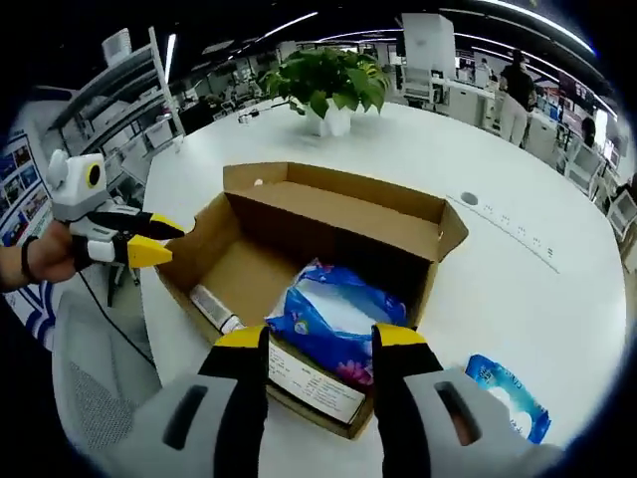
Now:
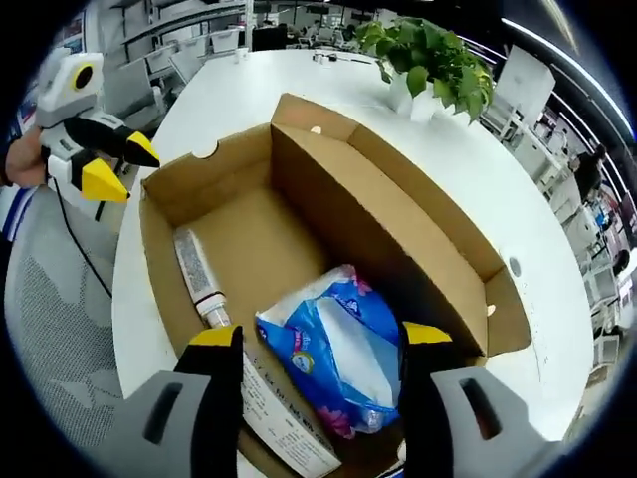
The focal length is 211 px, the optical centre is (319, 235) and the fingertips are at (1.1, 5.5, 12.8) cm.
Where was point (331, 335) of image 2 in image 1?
[313, 302]
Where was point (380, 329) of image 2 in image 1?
[347, 283]
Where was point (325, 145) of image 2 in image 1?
[270, 190]
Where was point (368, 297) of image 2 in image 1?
[333, 271]
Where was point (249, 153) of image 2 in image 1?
[219, 217]
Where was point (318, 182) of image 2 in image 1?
[276, 217]
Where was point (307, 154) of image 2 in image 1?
[258, 202]
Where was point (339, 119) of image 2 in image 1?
[272, 166]
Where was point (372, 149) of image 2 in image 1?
[307, 177]
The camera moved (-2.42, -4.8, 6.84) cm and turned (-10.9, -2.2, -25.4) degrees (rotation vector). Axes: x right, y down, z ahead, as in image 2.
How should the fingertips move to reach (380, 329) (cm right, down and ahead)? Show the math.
Match in image 1: (347, 283)
Lens distortion: too large to triangulate
Depth ≈ 13.5 cm
Right of the camera ≈ 4.4 cm
Down from the camera ≈ 6.7 cm
Offset = (right, down, depth) - fingertips = (4.4, 6.7, 13.5) - (1.1, 5.5, 12.8) = (3.3, 1.2, 0.7) cm
Is that point where the fingertips would close? maybe
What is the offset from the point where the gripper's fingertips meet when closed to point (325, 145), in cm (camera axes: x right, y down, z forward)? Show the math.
Match in image 1: (270, 190)
Lens distortion: too large to triangulate
Depth ≈ 22.6 cm
Right of the camera ≈ 0.8 cm
Down from the camera ≈ -10.3 cm
Offset = (right, down, depth) - fingertips = (0.8, -10.3, 22.6) - (1.1, 5.5, 12.8) = (-0.3, -15.8, 9.8) cm
Is that point where the fingertips would close? no
